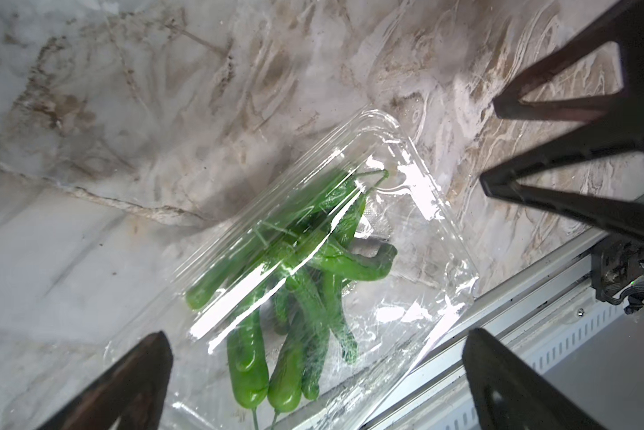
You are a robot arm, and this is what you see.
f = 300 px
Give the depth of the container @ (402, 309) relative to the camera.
26 cm
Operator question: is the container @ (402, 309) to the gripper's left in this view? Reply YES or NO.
NO
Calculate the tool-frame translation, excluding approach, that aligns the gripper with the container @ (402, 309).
right: 7 cm, down: 12 cm
